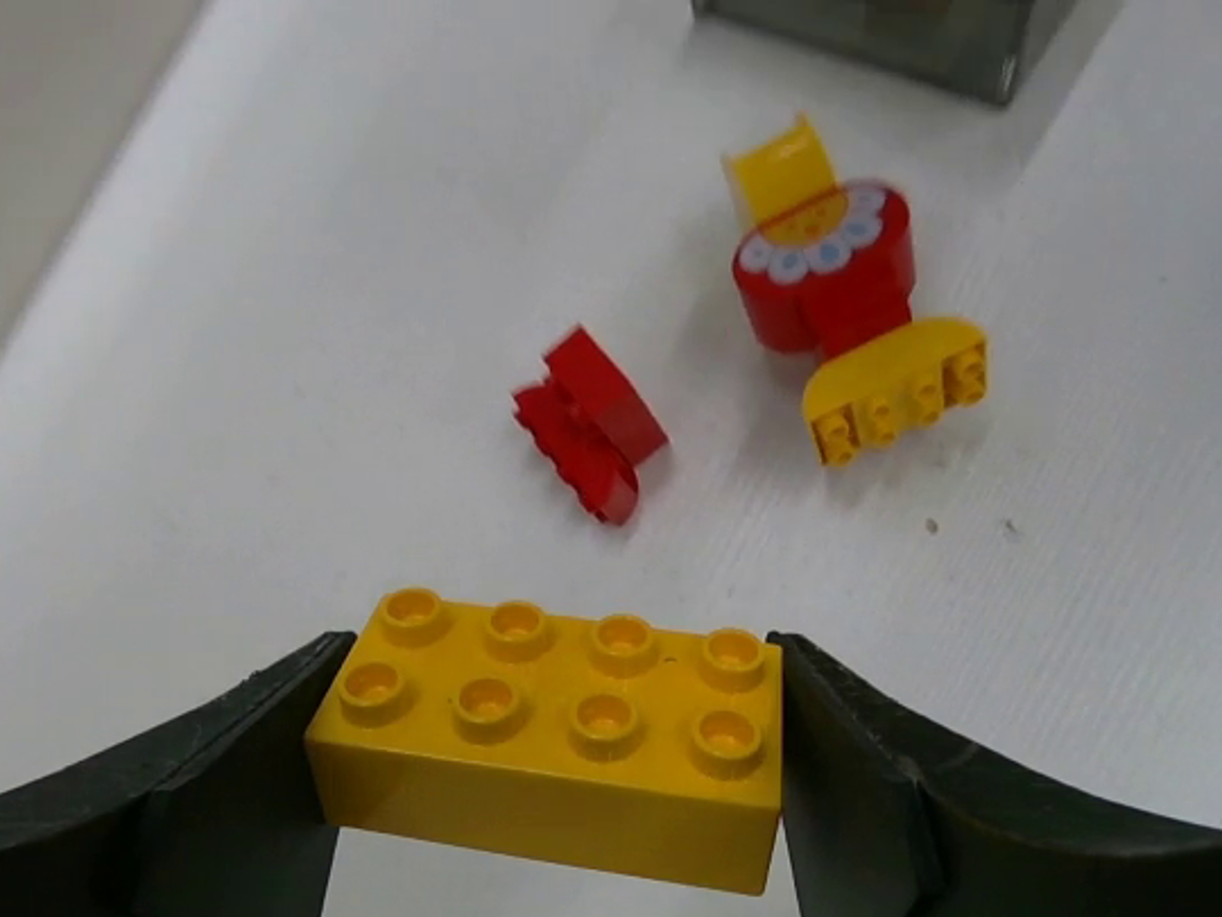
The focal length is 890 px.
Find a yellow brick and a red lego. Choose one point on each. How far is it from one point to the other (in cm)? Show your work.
Yellow brick: at (614, 746), depth ≈ 11.1 cm
Red lego: at (589, 420), depth ≈ 32.0 cm
Gap across the image ≈ 7.3 cm
Depth gap = 32.0 − 11.1 = 20.9 cm
Total distance = √(gap across the image² + depth gap²) = √(7.3² + 20.9²) = 22.1 cm
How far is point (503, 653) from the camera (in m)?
0.13
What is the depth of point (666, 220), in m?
0.39
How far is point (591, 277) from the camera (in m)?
0.40
